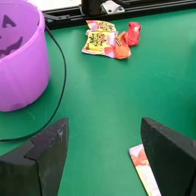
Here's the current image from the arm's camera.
<question>What distance along the pointing axis separates the jaws from the yellow packet at (145, 169)?
Options: 6.2 in | 4.3 in</question>
<answer>4.3 in</answer>
<question>How big is the sideways gap from the hand to the yellow packet at (145, 169), and which way?
Options: left by 2.9 in | right by 2.9 in</question>
<answer>right by 2.9 in</answer>
<question>Tell me whether the hand should shift up or down, as the wrist camera sees it, to point at the yellow packet at (145, 169).
Options: down | up</question>
<answer>down</answer>
